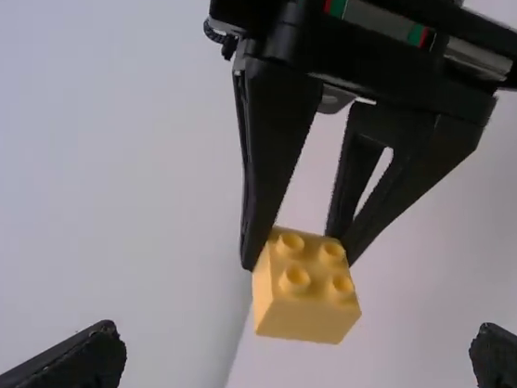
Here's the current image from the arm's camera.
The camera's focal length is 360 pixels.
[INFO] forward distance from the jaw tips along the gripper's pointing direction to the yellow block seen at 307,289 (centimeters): 2.2
